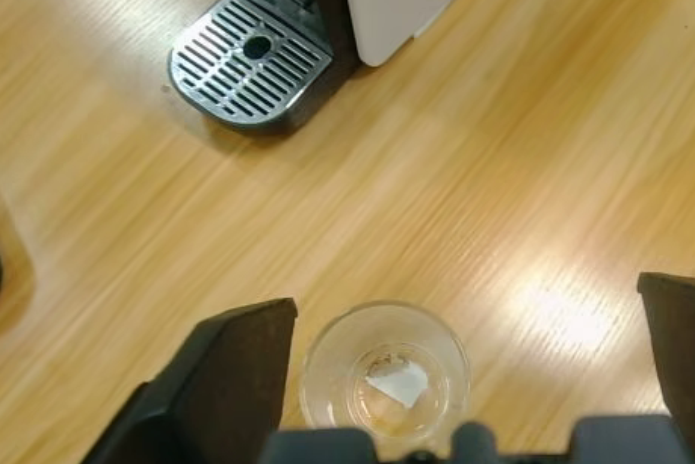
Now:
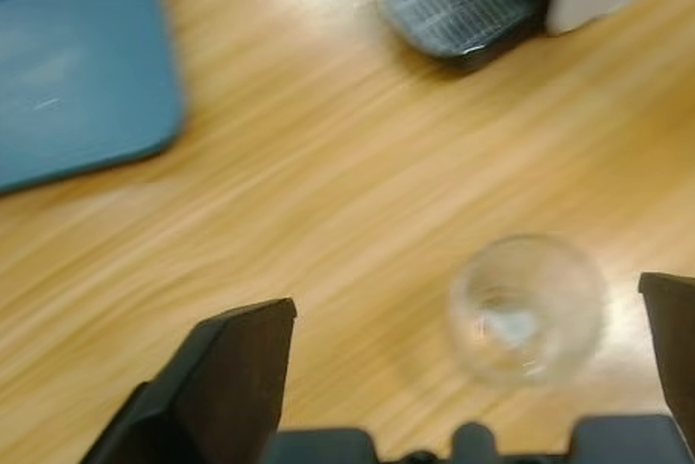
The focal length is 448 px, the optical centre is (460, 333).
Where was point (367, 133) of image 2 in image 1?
[201, 224]
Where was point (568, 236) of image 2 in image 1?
[439, 270]
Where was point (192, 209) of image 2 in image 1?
[33, 359]
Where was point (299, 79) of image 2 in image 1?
[113, 188]
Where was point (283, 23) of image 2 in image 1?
[81, 135]
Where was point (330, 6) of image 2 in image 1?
[127, 104]
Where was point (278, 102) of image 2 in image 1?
[96, 218]
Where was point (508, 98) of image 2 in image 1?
[340, 148]
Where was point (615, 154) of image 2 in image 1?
[463, 175]
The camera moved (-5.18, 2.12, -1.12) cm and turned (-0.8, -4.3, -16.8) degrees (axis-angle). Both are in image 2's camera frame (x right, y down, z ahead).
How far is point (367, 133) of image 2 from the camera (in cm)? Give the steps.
Same point in image 1: (201, 224)
Lens distortion: small
Without the rotation = (201, 224) rotated by (0.8, 4.3, 16.8) degrees = (284, 158)
Disparity in x = 284 - 367 = -83 px
Pixels from centre = 284 - 460 = -176 px
Depth = (focal length * move right - pixels from centre * move ahead) / disparity = (448 * (-5.18) - (-176) * (-1.12)) / (-83) = (-2320.64 - 197.12) / (-83) = -2517.76 / (-83) = 30.3 cm
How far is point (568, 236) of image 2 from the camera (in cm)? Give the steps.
Same point in image 1: (439, 270)
Lens distortion: small
Without the rotation = (439, 270) rotated by (0.8, 4.3, 16.8) degrees = (492, 265)
Disparity in x = 492 - 568 = -76 px
Pixels from centre = 492 - 460 = 32 px
Depth = (focal length * move right - pixels from centre * move ahead) / disparity = (448 * (-5.18) - 32 * (-1.12)) / (-76) = (-2320.64 - (-35.84)) / (-76) = -2284.8 / (-76) = 30.1 cm
